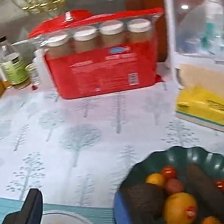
Seen from the camera, the spot at 37,201 lies at a depth of 0.101 meters.
The spot at 121,98 lies at roughly 0.583 meters from the camera.
The spot at 156,58 has a depth from the camera of 0.569 meters.
The distance from the camera to the spot at 10,177 comes out to 0.425 meters.
Of the spot at 183,214 and the spot at 75,219, the camera is closer to the spot at 183,214.
The segment joining the spot at 156,58 and the spot at 37,201 has a length of 0.528 meters.
The z-distance from the camera to the spot at 114,146 is 0.460 meters.
